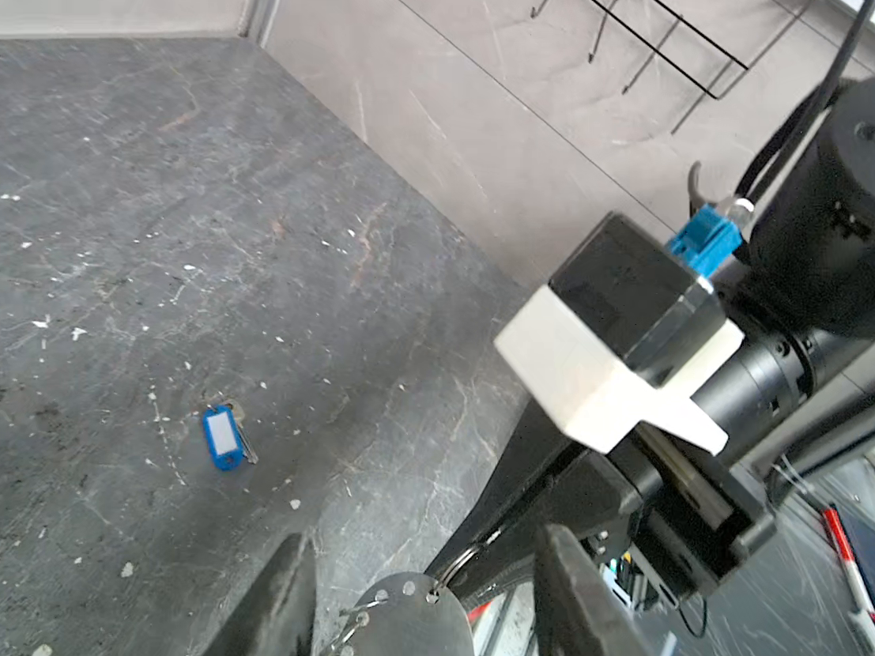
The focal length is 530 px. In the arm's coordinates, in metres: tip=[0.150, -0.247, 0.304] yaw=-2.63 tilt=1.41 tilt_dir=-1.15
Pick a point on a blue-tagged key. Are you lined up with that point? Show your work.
Blue-tagged key: at (226, 435)
Where the gripper would land if lowered vertically: below the image
Offset right in the image ≈ -0.019 m
Offset up in the image ≈ 0.202 m
Image right, in the arm's axes = (cos(yaw), sin(yaw)) = (cos(-2.63), sin(-2.63)) = (-0.872, -0.490)
Image up, in the arm's axes = (-sin(yaw), cos(yaw)) = (0.490, -0.872)
Move = offset right · image right + offset up · image up = -0.019 · (-0.872, -0.490) + 0.202 · (0.490, -0.872) = (0.116, -0.167) m
Target = tip + move = (0.150, -0.247) + (0.116, -0.167) = (0.266, -0.414) m
Length of the move = √(0.116² + (-0.167)²) = 0.203 m
Lined up (within 0.02 m)? 0.203 ≥ 0.02, so no
